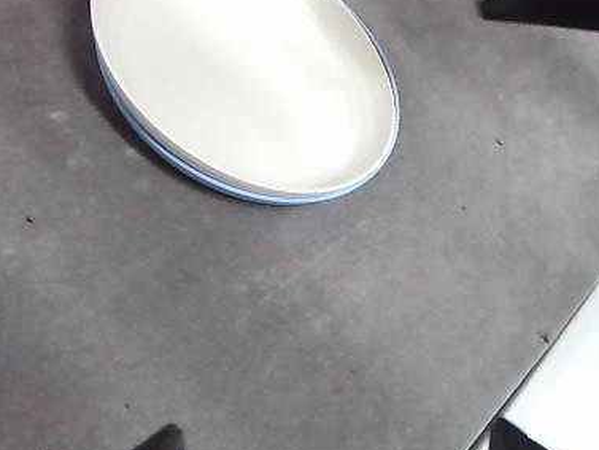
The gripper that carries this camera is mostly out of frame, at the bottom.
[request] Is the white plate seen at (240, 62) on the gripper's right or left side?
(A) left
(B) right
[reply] A
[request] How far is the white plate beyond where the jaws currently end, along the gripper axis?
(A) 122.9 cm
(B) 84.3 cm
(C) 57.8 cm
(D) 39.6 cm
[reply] D
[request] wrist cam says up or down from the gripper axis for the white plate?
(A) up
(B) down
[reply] A
